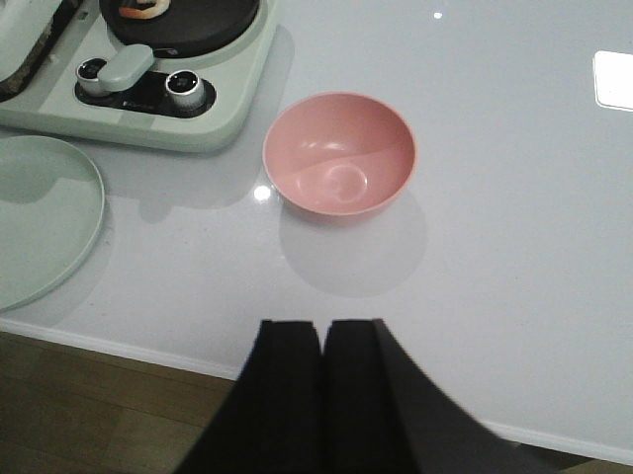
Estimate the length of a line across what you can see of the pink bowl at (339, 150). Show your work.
Actual size ≈ 13.2 cm
Edges: (263, 153), (415, 153)
Apparent size = 415 − 263 = 152 px
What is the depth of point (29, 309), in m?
0.418
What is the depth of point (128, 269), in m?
0.435
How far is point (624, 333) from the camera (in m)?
0.397
